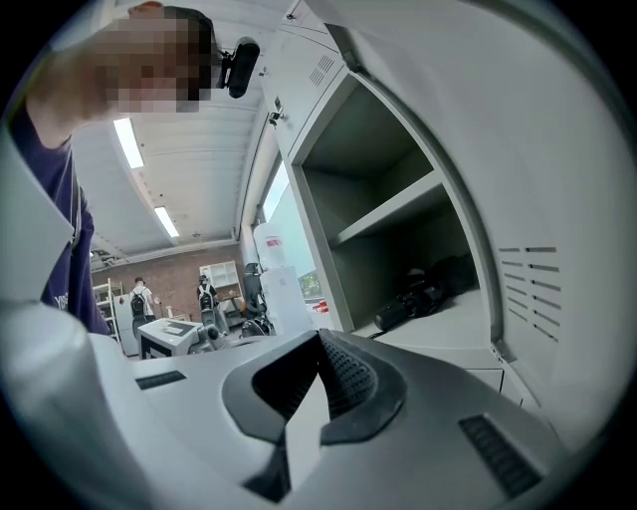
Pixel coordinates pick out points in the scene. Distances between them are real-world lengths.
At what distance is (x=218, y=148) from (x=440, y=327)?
2843 millimetres

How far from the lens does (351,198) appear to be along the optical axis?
0.447 m

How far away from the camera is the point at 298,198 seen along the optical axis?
33.4cm

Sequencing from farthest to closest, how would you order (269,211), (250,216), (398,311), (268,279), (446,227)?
(250,216) > (269,211) > (268,279) > (446,227) > (398,311)

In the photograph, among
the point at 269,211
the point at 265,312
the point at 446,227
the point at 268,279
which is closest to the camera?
the point at 446,227

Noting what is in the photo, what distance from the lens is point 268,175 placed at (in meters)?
2.335

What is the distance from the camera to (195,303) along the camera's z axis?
3269mm

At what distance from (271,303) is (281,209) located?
1.498 metres

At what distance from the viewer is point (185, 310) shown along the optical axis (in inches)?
122.22

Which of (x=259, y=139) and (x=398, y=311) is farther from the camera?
(x=259, y=139)

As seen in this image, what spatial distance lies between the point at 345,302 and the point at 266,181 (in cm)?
275.2

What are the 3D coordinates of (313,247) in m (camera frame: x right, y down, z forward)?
(-0.012, -0.015, 0.316)

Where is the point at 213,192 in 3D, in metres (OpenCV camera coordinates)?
(-2.071, -1.222, 2.494)

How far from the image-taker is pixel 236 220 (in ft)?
12.094

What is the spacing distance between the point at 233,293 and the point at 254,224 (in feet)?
6.462

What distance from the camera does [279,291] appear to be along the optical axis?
125.9 centimetres

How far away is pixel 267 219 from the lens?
2926 mm

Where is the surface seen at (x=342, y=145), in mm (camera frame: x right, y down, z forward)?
(63, -282, 338)

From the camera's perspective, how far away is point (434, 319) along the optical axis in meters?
0.207

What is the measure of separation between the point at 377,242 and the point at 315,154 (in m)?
0.307

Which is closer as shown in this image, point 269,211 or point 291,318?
point 291,318

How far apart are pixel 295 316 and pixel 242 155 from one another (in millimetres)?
2495

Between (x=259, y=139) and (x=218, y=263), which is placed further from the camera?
(x=218, y=263)
